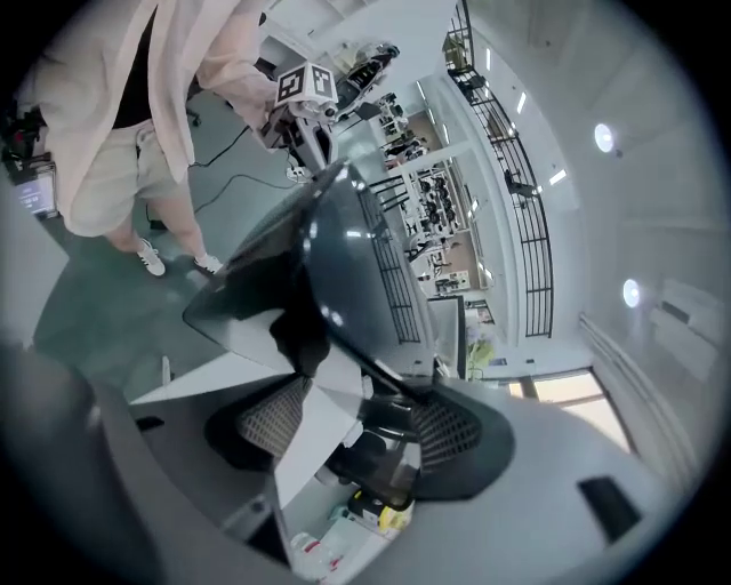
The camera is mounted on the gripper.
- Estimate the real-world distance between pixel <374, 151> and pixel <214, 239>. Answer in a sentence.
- Pixel <214, 239> lies at a distance from pixel <374, 151> of about 4.7 m.
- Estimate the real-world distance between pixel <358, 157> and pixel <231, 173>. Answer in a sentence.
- Pixel <231, 173> lies at a distance from pixel <358, 157> of about 2.8 m.
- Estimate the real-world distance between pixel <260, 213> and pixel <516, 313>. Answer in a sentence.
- Pixel <516, 313> lies at a distance from pixel <260, 213> of about 5.5 m.
